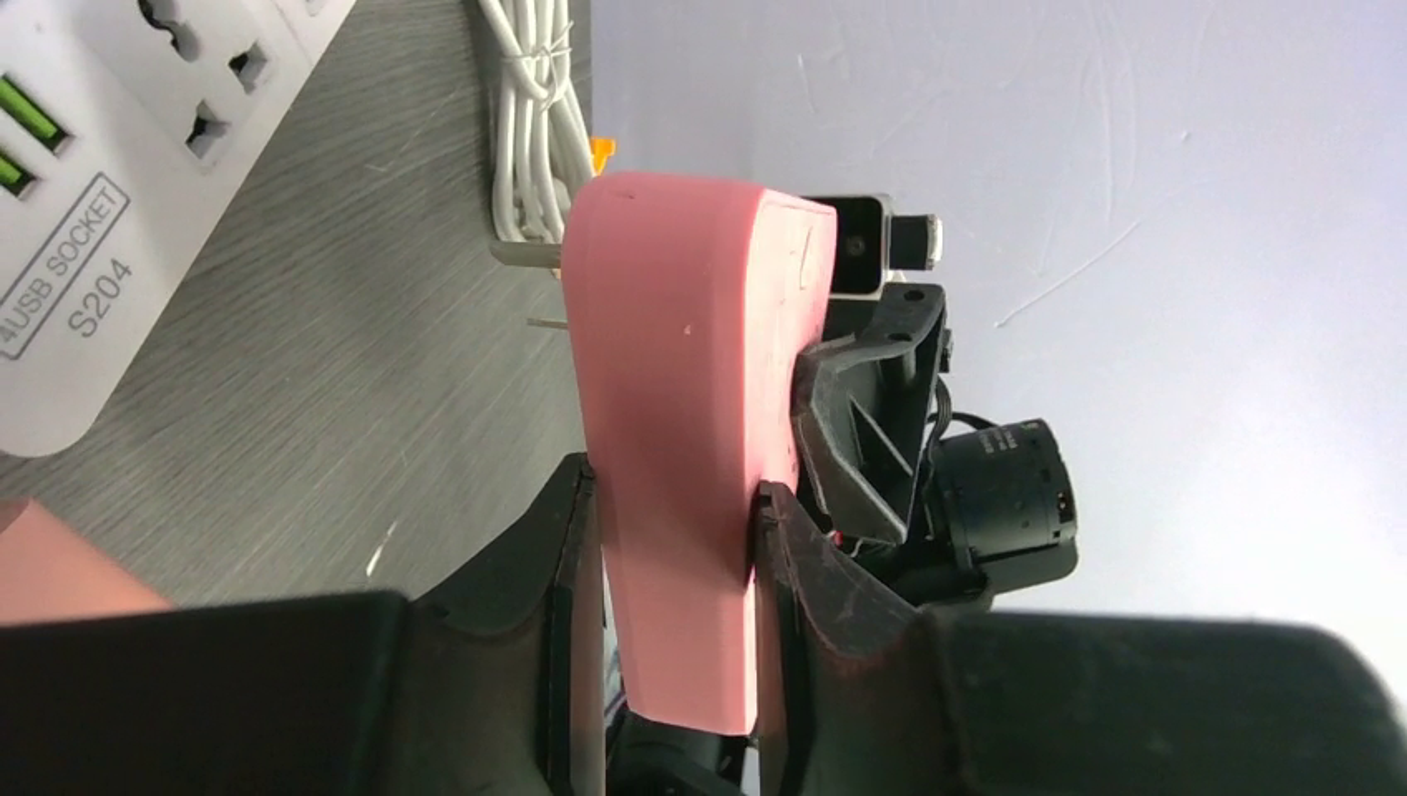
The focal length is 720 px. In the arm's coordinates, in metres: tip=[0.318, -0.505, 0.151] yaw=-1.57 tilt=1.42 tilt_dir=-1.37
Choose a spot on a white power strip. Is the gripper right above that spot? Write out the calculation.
White power strip: pixel (148, 83)
Going straight down, the gripper lands at: (121, 422)
Offset right in the image ≈ 0.014 m
Offset up in the image ≈ 0.072 m
Image right, in the arm's axes = (cos(yaw), sin(yaw)) = (cos(-1.57), sin(-1.57)) = (0.001, -1.000)
Image up, in the arm's axes = (-sin(yaw), cos(yaw)) = (1.000, 0.001)
Move = offset right × image right + offset up × image up = 0.014 × (0.001, -1.000) + 0.072 × (1.000, 0.001) = (0.072, -0.014) m
Target = tip + move = (0.318, -0.505) + (0.072, -0.014) = (0.390, -0.519) m
Distance to move = √(0.072² + (-0.014)²) = 0.073 m
Lined up (within 0.02 m)? 0.073 ≥ 0.02, so no
